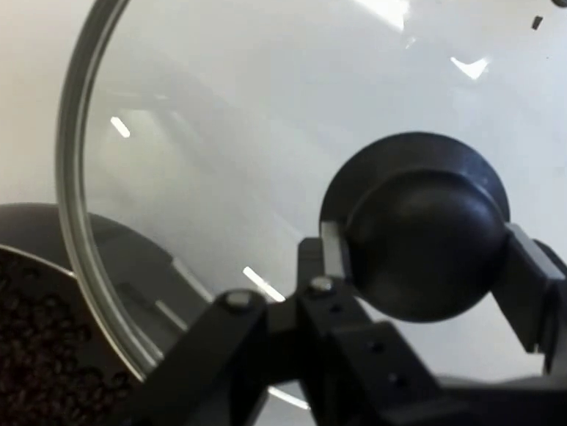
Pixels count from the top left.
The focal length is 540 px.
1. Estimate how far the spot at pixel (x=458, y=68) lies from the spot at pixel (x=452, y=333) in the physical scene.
They're about 16.9 cm apart.
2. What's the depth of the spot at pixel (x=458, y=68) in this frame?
Depth: 31.2 cm.
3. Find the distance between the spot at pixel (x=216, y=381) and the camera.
The spot at pixel (x=216, y=381) sits about 9.7 cm away.
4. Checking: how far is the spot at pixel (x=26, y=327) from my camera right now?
Around 37.0 cm.
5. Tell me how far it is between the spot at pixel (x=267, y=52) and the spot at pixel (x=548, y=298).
Approximately 23.0 cm.
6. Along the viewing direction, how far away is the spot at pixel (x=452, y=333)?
The camera is 34.8 cm from the spot at pixel (x=452, y=333).
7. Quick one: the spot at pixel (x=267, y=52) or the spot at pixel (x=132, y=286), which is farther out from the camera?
The spot at pixel (x=267, y=52) sits farther back.
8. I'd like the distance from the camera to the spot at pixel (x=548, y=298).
The camera is 12.4 cm from the spot at pixel (x=548, y=298).
